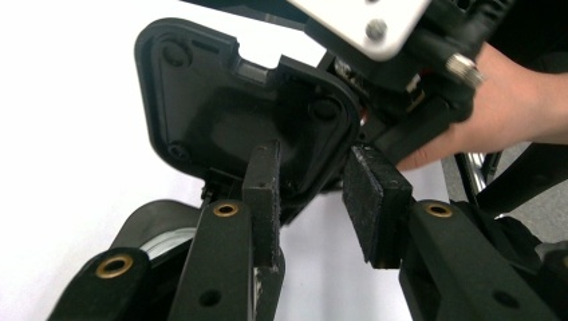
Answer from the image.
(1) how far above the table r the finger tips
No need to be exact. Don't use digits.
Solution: One hundred twenty-three millimetres.
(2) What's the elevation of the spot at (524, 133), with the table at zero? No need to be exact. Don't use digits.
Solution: One hundred fifteen millimetres.
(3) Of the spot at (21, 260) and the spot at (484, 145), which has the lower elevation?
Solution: The spot at (21, 260).
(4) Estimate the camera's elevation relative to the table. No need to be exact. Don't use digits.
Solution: Two hundred sixteen millimetres.
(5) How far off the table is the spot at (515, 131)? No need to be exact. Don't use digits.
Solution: One hundred sixteen millimetres.
